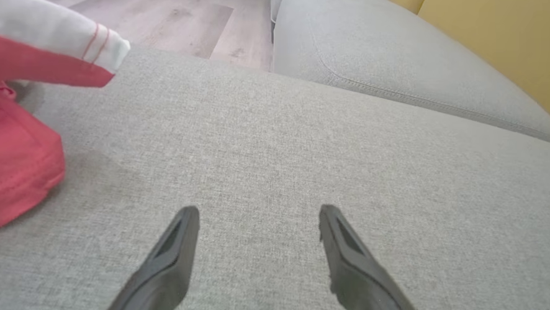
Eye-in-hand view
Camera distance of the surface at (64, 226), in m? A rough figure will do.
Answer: The camera is 0.13 metres from the surface at (64, 226).
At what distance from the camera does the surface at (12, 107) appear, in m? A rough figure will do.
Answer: Maybe 0.14 metres.
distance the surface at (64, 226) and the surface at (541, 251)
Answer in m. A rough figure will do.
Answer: My estimate is 0.29 metres.
